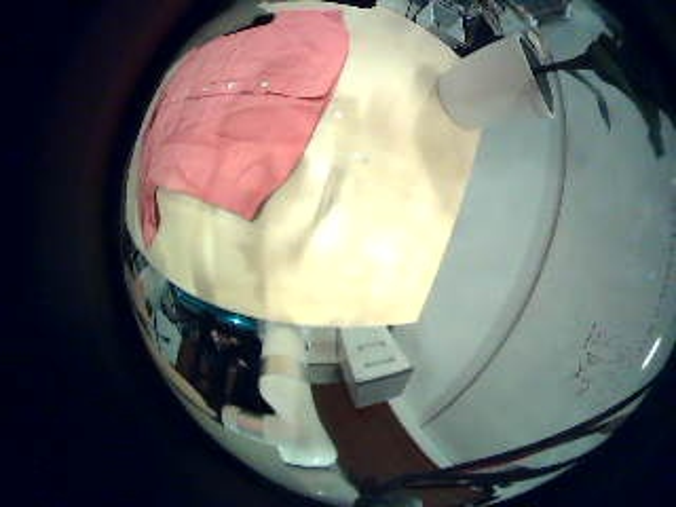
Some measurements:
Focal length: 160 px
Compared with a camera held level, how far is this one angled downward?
About 66°
